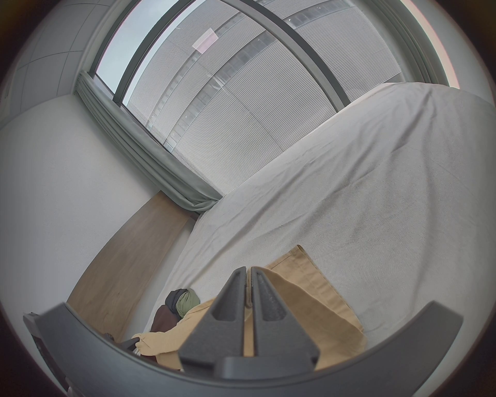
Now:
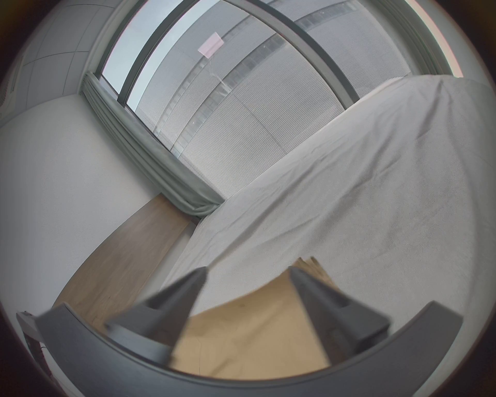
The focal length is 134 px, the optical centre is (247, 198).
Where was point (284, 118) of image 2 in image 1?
[278, 119]
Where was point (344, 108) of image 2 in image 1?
[335, 110]
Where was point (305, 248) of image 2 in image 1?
[294, 239]
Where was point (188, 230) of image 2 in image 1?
[188, 225]
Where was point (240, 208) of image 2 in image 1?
[239, 205]
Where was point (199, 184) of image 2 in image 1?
[198, 181]
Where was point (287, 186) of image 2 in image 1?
[280, 187]
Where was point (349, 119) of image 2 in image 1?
[338, 124]
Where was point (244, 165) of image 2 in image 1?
[240, 163]
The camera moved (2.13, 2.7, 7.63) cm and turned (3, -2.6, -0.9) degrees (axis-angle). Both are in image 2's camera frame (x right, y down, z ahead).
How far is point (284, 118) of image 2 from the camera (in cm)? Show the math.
Same point in image 1: (278, 119)
Lens distortion: too large to triangulate
Depth ≈ 87.6 cm
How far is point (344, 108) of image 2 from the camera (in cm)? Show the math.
Same point in image 1: (335, 110)
Lens distortion: too large to triangulate
Depth ≈ 72.8 cm
